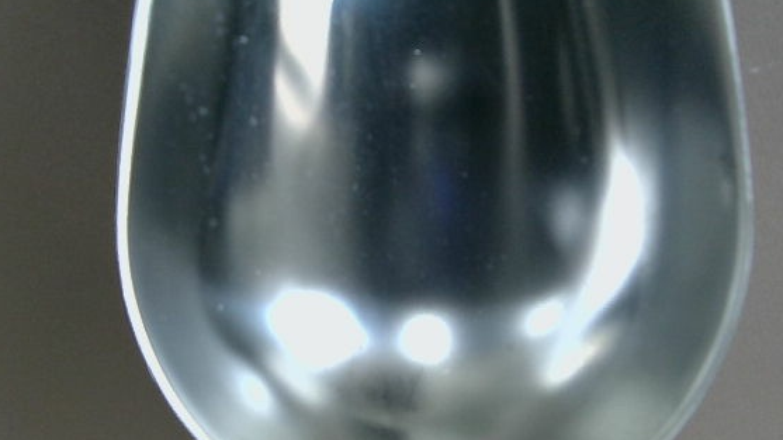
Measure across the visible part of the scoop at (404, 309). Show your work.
Actual size ≈ 12.2 cm
Opposite edges: (128, 309), (738, 309)
Size in the image = 738 - 128 = 610 px
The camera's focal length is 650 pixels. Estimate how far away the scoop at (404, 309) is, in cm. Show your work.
Depth = focal length × actual size / size in the image = 650 × 12.2 / 610 = 13.0 cm
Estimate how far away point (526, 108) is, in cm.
13.0
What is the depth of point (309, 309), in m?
0.128
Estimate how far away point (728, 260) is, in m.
0.133
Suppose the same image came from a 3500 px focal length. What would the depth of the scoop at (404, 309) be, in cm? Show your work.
Depth = focal length × actual size / size in the image = 3500 × 12.2 / 610 = 70.0 cm
